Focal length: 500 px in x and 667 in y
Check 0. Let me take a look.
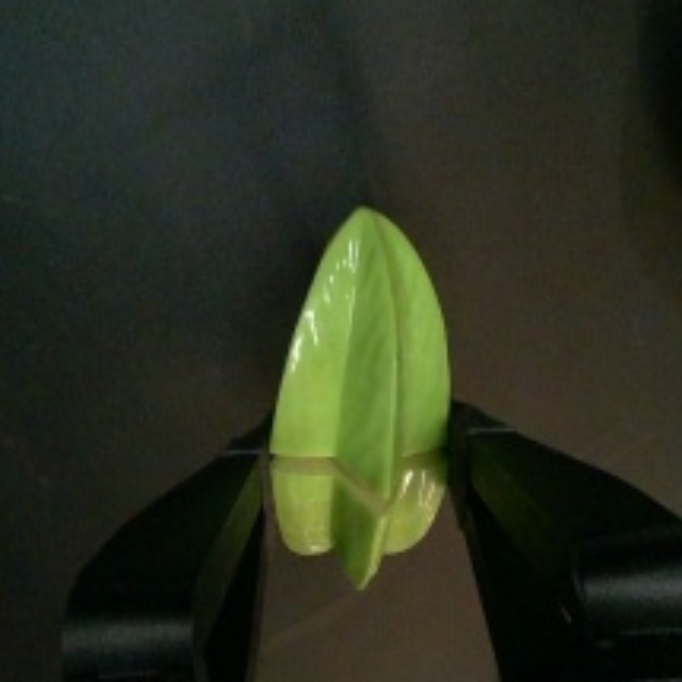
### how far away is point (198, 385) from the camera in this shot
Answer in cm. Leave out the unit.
17.0

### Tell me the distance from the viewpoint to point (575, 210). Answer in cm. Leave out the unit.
16.4

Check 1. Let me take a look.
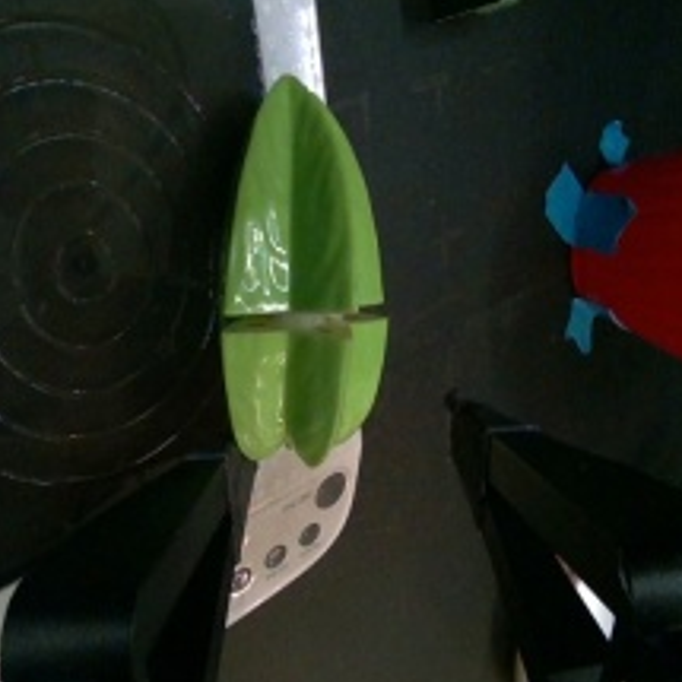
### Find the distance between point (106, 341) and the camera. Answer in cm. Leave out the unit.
14.3

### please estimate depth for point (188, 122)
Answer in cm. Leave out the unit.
14.5

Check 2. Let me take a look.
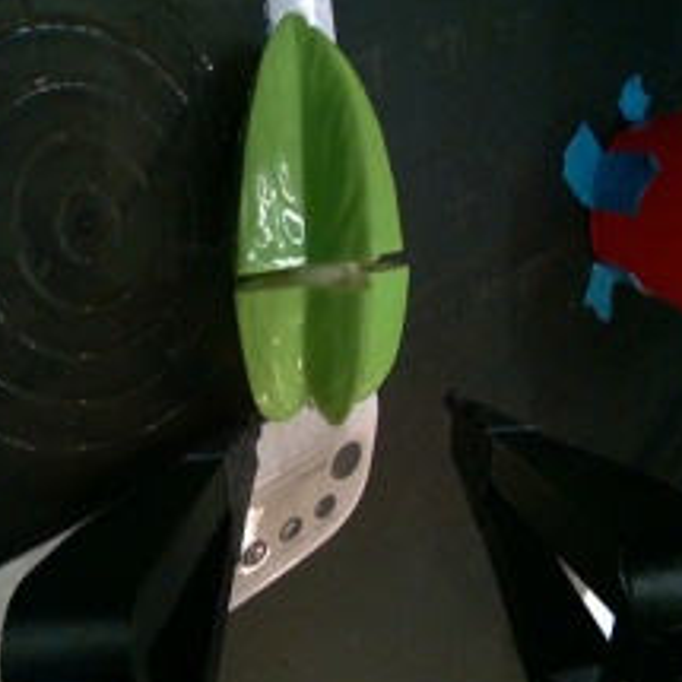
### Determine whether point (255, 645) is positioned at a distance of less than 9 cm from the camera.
No.

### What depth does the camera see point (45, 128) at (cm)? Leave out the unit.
12.2

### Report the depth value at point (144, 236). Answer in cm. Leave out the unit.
13.8

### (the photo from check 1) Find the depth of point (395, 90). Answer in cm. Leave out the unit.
22.0

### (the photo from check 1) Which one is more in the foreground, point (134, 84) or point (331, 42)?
point (134, 84)

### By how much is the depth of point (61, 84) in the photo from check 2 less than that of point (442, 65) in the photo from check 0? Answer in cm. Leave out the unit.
2.2

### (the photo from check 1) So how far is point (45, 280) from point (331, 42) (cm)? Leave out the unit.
12.7

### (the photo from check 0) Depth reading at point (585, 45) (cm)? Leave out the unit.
14.7

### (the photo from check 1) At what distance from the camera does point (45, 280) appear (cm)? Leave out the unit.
13.3

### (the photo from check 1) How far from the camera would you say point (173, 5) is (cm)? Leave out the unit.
13.8

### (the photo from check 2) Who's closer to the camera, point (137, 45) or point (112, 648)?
point (112, 648)

